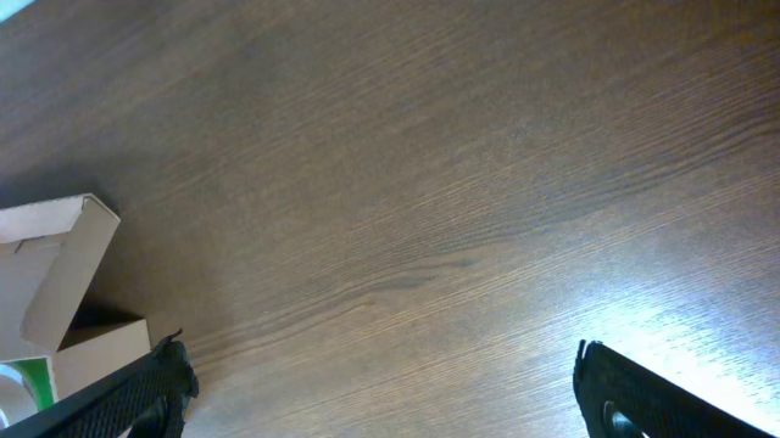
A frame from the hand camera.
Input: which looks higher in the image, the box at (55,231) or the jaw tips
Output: In the image, the box at (55,231) appears higher than the jaw tips.
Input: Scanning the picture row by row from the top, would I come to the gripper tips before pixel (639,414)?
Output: Yes.
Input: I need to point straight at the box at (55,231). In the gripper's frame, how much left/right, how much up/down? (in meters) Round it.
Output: Move 0.30 meters to the left and 0.09 meters down.
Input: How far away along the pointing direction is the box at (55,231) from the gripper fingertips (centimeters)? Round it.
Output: The box at (55,231): 25 centimeters.
